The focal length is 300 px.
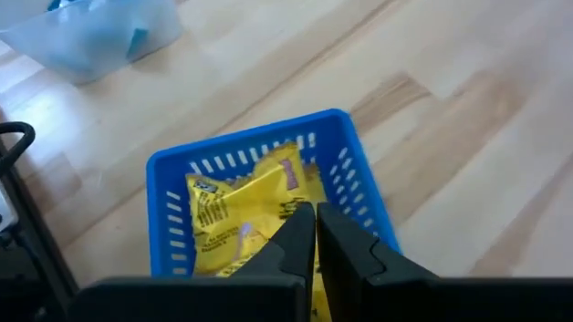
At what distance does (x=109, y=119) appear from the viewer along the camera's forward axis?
24.1 centimetres

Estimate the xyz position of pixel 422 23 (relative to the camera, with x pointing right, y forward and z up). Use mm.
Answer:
(120, 258, 121)

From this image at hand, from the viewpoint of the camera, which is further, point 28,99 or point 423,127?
point 28,99

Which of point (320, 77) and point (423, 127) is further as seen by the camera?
point (320, 77)

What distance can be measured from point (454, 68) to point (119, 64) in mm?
283

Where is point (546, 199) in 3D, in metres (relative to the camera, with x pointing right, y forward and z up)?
(0.172, 0.192, -0.025)

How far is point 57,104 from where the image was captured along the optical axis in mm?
250

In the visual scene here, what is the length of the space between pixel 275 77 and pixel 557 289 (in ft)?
0.758

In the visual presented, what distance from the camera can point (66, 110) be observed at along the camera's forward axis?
0.809ft

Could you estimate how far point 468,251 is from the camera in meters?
0.183

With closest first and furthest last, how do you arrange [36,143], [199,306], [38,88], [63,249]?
1. [199,306]
2. [63,249]
3. [36,143]
4. [38,88]

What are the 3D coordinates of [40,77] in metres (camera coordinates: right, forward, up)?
(-0.220, 0.263, 0.074)

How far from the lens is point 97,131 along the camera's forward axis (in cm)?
23.7

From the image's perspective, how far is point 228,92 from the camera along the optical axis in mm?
243

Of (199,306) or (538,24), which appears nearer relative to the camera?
(199,306)

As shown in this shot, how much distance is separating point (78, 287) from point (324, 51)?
0.252 meters

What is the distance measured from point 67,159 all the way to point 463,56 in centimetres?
32.8

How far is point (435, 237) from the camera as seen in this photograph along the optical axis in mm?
188

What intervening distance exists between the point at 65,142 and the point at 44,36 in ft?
0.258

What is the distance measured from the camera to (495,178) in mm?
200

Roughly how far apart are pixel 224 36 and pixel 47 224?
203mm

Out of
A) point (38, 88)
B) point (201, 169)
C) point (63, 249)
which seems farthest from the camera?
point (38, 88)

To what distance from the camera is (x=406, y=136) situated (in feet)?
0.711
